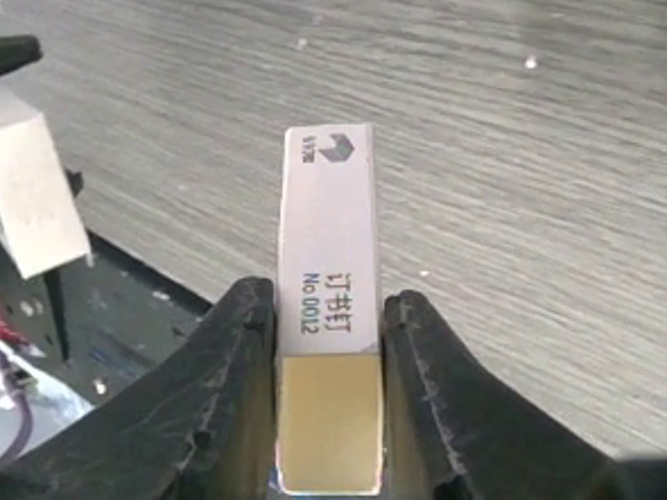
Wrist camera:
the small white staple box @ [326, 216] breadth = 1.4 centimetres.
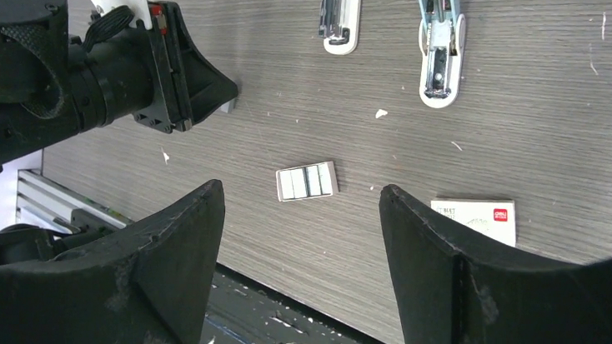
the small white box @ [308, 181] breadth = 2.9 centimetres.
